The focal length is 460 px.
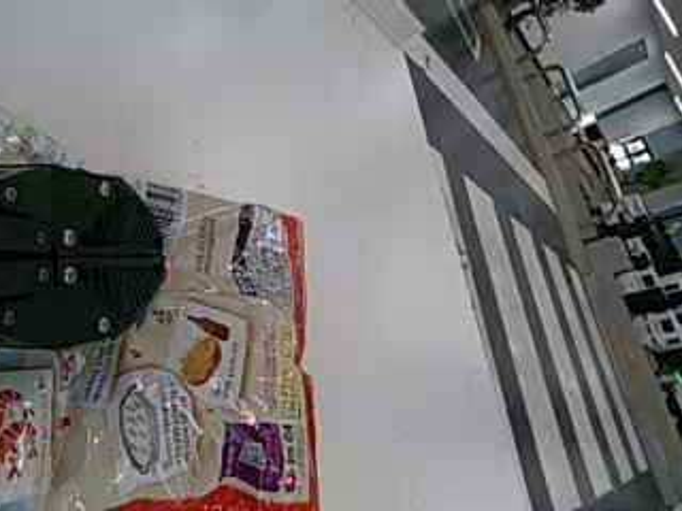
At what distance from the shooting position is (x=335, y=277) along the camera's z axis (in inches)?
14.14

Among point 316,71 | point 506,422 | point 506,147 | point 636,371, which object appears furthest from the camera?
point 636,371

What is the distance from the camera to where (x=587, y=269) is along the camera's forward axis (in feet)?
19.94

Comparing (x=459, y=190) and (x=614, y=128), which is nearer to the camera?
(x=459, y=190)

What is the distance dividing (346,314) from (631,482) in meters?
5.08

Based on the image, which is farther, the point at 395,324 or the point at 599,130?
the point at 599,130

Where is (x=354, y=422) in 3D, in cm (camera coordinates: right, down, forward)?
(0.9, 11.3, 31.5)

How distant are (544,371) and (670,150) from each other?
12.27 meters

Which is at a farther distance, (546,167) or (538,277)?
(546,167)

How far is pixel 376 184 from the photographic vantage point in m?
0.47

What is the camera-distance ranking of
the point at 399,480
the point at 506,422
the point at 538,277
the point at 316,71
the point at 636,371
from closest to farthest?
the point at 399,480 → the point at 316,71 → the point at 506,422 → the point at 538,277 → the point at 636,371

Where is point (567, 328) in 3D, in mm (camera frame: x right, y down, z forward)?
(2067, 674, 4394)

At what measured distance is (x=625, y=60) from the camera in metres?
12.22

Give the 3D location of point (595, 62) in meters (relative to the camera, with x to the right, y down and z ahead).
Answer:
(6.518, -4.970, 12.330)

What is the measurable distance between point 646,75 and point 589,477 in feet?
40.81

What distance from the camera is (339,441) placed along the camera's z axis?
0.30 m

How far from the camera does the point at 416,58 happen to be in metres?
3.58

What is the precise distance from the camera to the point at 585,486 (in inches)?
125.21

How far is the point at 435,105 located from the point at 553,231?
2813 millimetres

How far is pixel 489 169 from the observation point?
415.8 cm

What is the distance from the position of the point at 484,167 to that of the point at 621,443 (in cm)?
286.1

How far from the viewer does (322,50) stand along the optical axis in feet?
1.62

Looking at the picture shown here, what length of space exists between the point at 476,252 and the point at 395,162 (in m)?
2.67
